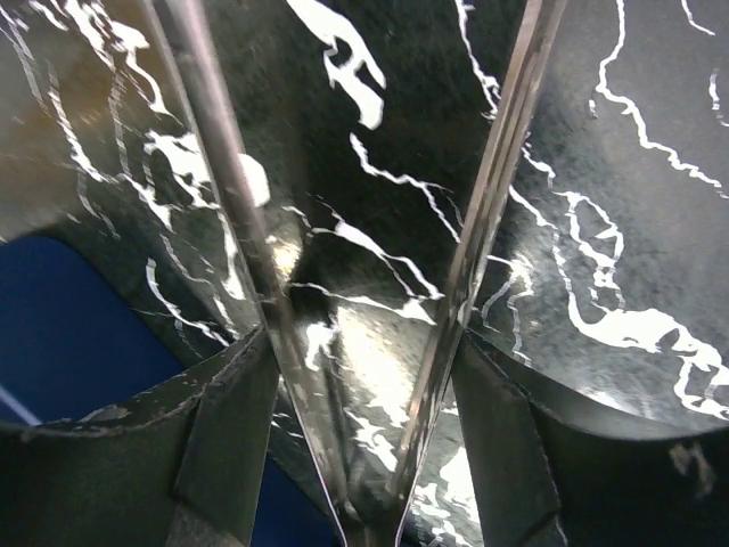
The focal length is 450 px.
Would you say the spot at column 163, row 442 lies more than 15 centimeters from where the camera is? No.
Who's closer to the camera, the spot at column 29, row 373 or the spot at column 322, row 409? The spot at column 29, row 373.
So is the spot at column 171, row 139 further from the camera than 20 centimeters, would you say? No.
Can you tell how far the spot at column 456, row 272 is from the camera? About 14.3 centimeters.
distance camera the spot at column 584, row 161 About 12.5 centimeters.
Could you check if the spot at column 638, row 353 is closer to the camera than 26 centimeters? Yes.
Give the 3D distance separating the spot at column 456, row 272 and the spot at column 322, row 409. About 7.4 centimeters.
